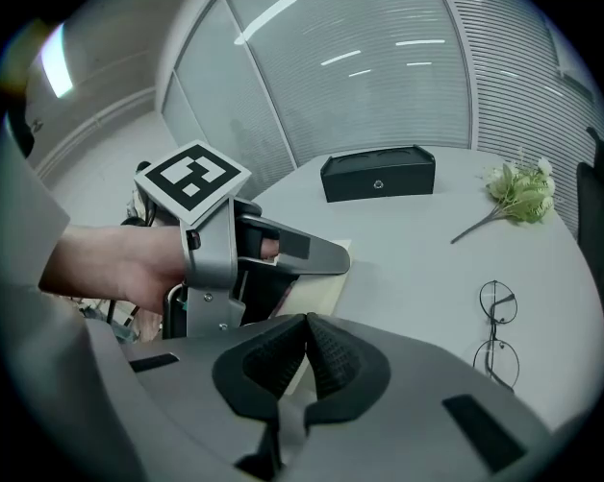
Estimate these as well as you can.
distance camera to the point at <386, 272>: 0.170 metres
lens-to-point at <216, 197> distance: 0.101 metres
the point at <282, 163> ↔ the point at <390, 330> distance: 1.277 metres
